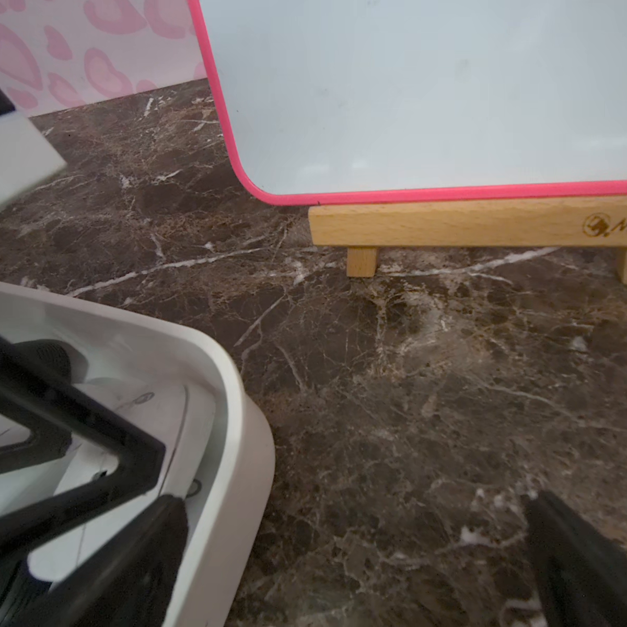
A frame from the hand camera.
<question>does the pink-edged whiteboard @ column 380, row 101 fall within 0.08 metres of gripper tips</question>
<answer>No</answer>
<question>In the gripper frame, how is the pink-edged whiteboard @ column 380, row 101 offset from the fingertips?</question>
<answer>Right by 0.013 metres; up by 0.098 metres; forward by 0.130 metres</answer>
